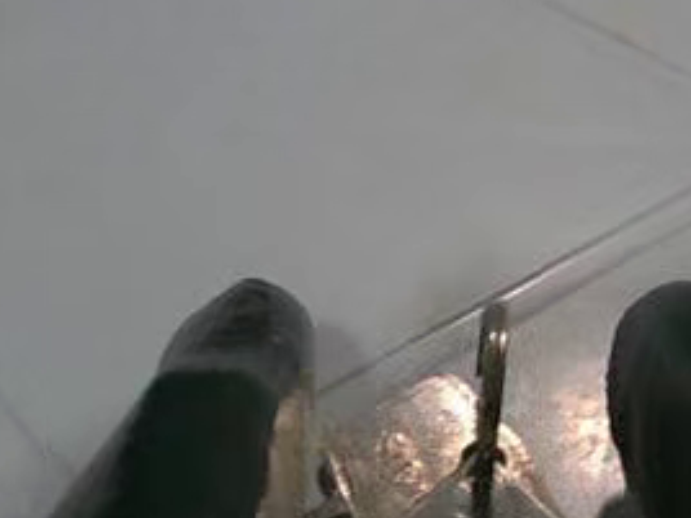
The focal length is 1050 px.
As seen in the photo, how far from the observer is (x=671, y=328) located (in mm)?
100

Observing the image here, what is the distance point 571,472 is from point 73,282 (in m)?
0.065

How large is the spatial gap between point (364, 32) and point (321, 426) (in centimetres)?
7.5

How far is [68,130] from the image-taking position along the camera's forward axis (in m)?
0.154

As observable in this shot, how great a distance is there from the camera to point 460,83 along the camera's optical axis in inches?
6.02

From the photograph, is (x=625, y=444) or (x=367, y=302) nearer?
(x=625, y=444)

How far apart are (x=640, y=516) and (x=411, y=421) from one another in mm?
26

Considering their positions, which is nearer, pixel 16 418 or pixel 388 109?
pixel 16 418

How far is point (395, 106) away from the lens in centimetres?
15.0

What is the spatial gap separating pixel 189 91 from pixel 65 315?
0.148 ft

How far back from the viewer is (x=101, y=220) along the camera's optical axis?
139 mm

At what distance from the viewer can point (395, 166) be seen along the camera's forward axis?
141 millimetres

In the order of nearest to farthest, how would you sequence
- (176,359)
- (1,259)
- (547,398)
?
(176,359) < (547,398) < (1,259)

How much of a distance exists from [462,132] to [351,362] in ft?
0.140

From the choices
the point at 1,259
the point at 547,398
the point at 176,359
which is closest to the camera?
the point at 176,359

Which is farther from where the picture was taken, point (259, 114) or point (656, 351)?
point (259, 114)

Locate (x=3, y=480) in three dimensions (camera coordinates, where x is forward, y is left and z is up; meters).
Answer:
(0.111, 0.036, -0.023)

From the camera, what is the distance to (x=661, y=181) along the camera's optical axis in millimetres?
134

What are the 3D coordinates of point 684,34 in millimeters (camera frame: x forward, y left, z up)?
(156, -51, 34)

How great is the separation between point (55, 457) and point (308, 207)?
1.78 inches

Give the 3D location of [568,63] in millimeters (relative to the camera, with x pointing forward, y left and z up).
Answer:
(154, -33, 29)

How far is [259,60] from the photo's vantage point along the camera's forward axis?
0.531 ft

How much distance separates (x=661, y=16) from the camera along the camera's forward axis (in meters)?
0.160
